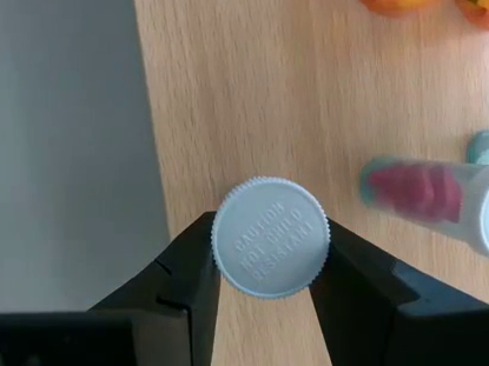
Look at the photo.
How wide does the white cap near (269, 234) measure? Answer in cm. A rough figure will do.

Side to side, the width of the white cap near (269, 234) is about 3 cm.

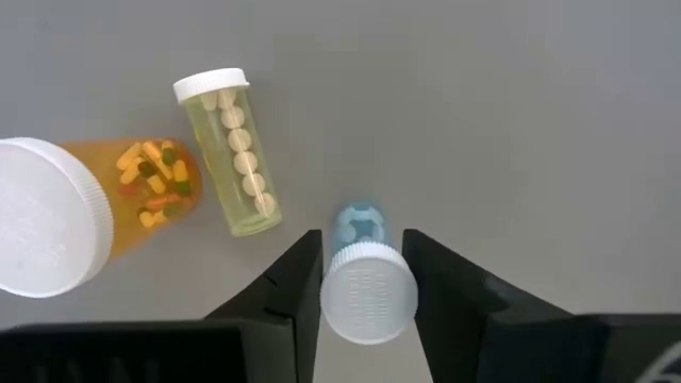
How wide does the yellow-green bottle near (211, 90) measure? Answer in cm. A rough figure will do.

Side to side, the width of the yellow-green bottle near (211, 90) is about 2 cm.

